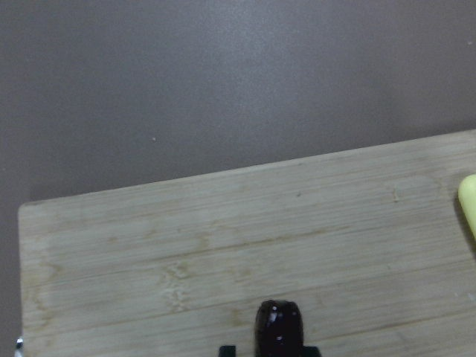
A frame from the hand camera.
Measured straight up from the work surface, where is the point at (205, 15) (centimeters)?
0.0 cm

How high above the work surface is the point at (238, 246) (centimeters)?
1.7 cm

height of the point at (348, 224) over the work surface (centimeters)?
1.6 cm

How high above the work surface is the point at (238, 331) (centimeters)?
1.6 cm

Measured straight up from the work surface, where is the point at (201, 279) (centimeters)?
1.7 cm

